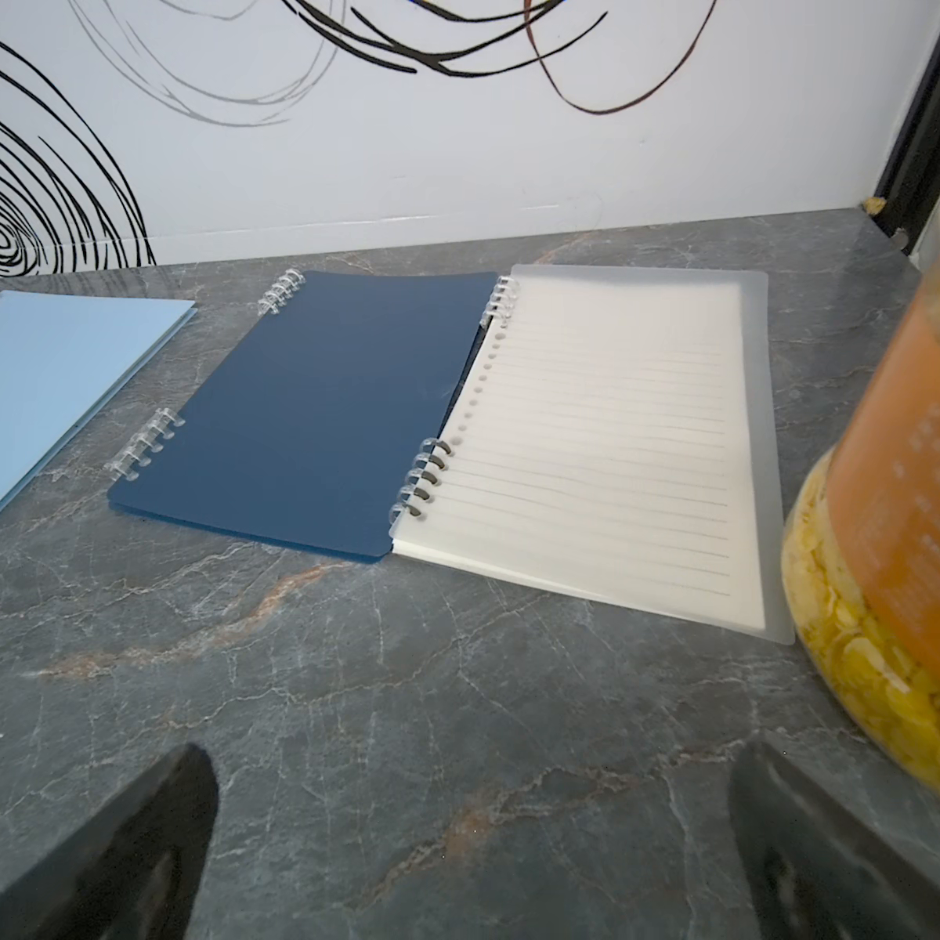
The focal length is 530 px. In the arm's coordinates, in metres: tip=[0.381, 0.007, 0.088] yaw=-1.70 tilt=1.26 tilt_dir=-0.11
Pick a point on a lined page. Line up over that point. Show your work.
Lined page: pixel (595, 491)
Where the gripper would land: (496, 869)
Offset right in the picture ≈ 0.046 m
Offset up in the picture ≈ 0.125 m
Picture right, in the arm's axes = (cos(yaw), sin(yaw)) = (cos(-1.70), sin(-1.70)) = (-0.129, -0.992)
Picture up, in the arm's axes = (-sin(yaw), cos(yaw)) = (0.992, -0.129)
Move = offset right × picture right + offset up × picture up = 0.046 × (-0.129, -0.992) + 0.125 × (0.992, -0.129) = (0.118, -0.062) m
New position = tip + move = (0.381, 0.007) + (0.118, -0.062) = (0.499, -0.055) m
Distance to move = √(0.118² + (-0.062)²) = 0.133 m
Lined up to begin with (within 0.02 m)? 0.133 ≥ 0.02, so no
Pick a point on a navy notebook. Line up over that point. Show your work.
Navy notebook: pixel (277, 461)
Where the gripper would land: (496, 869)
Offset right in the picture ≈ -0.106 m
Offset up in the picture ≈ 0.159 m
Picture right, in the arm's axes = (cos(yaw), sin(yaw)) = (cos(-1.70), sin(-1.70)) = (-0.129, -0.992)
Picture up, in the arm's axes = (-sin(yaw), cos(yaw)) = (0.992, -0.129)
Move = offset right × picture right + offset up × picture up = -0.106 × (-0.129, -0.992) + 0.159 × (0.992, -0.129) = (0.171, 0.085) m
New position = tip + move = (0.381, 0.007) + (0.171, 0.085) = (0.552, 0.092) m
Distance to move = √(0.171² + 0.085²) = 0.191 m
Lined up to begin with (within 0.02 m)? 0.191 ≥ 0.02, so no
